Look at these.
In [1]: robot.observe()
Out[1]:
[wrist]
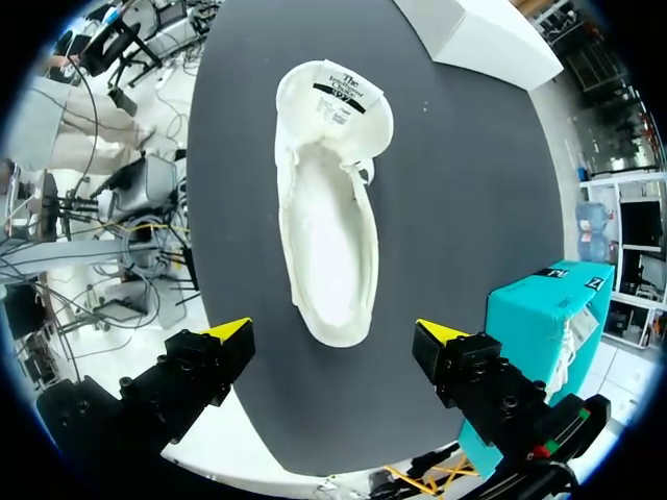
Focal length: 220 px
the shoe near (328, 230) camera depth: 9.9 inches
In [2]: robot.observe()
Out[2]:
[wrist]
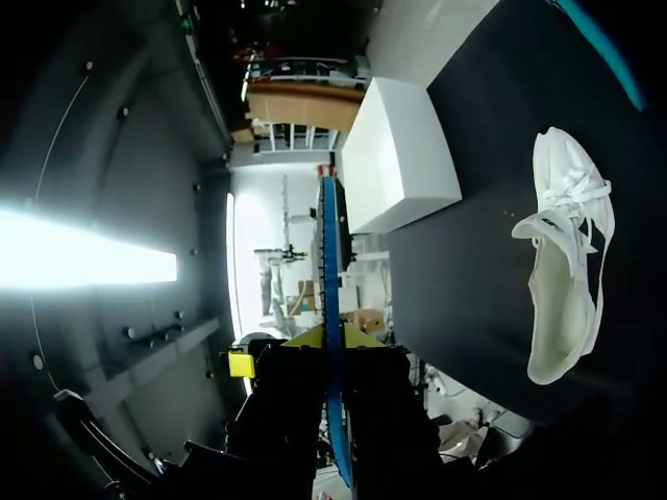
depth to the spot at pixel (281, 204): 178.9 inches
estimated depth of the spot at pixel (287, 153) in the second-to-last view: 5.8 inches
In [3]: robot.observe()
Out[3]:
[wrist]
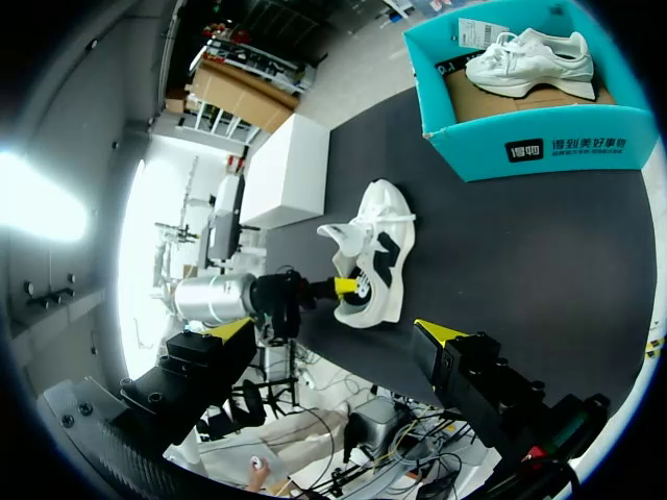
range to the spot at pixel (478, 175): 11.4 inches
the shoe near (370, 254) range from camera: 14.4 inches
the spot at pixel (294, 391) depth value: 73.3 inches
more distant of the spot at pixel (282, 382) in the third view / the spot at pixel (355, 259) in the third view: the spot at pixel (282, 382) in the third view
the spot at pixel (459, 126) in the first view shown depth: 10.3 inches
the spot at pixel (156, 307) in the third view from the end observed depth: 25.5 inches
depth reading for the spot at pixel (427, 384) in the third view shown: 12.6 inches
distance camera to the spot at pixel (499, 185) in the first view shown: 10.6 inches
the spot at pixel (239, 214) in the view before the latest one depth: 174.3 inches
